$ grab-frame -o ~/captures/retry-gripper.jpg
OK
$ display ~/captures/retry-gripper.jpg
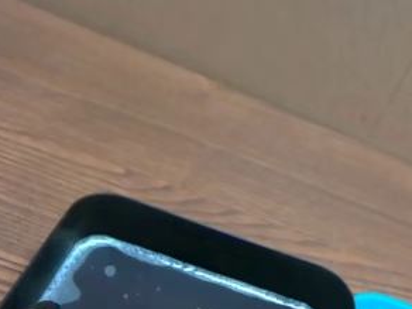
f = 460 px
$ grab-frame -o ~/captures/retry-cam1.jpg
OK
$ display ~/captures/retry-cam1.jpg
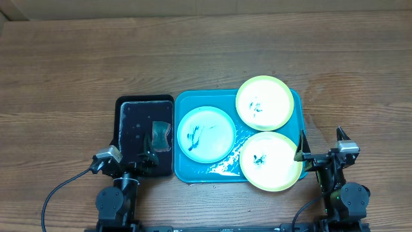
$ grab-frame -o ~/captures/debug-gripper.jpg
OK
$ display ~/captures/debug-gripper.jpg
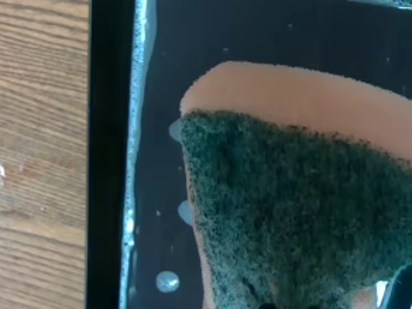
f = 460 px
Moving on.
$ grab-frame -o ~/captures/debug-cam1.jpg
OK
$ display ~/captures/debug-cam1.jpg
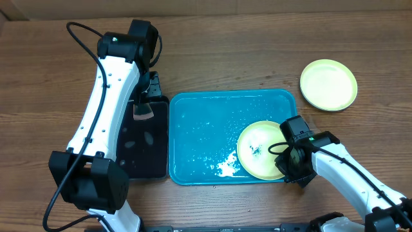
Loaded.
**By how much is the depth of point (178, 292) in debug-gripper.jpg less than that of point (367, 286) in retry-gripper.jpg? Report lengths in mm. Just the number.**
53

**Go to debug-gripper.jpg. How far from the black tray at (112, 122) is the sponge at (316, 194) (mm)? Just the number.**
197

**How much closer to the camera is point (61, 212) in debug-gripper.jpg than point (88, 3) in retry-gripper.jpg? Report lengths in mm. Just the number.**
280

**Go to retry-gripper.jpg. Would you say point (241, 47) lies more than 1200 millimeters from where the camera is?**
No.

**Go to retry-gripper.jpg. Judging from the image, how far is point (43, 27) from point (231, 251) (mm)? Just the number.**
396

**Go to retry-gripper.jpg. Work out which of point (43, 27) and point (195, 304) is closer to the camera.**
point (195, 304)

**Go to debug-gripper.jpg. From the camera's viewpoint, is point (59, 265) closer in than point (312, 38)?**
No.

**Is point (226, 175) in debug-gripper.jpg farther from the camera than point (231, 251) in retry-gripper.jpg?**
No.

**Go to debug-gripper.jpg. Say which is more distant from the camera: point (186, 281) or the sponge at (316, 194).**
point (186, 281)

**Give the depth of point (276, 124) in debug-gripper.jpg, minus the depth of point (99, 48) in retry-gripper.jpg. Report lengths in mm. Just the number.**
-487

